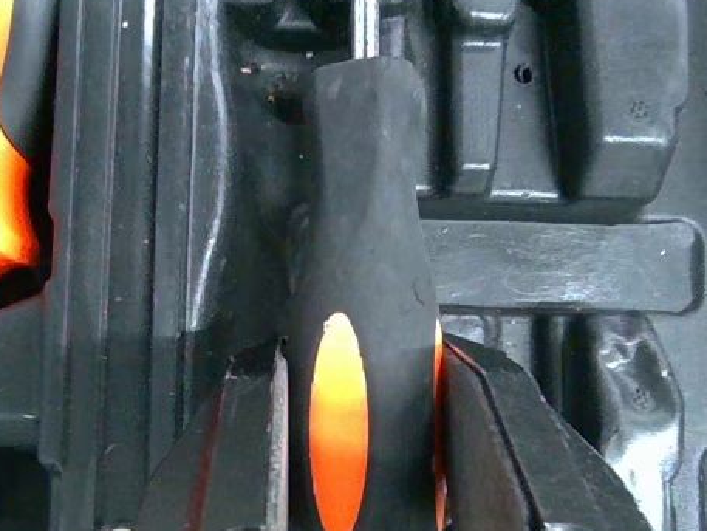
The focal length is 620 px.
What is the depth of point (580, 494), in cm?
6.2
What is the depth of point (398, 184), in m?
0.085
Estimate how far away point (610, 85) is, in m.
0.103
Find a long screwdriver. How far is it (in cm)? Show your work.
Position in the image: (365, 418)
Edge pixels: (294, 294), (433, 294)
Size in the image = 433 − 294 = 139 px
Actual size ≈ 2.0 cm
Distance = focal length × actual size ÷ size in the image = 620 × 2.0 ÷ 139 = 8.9 cm
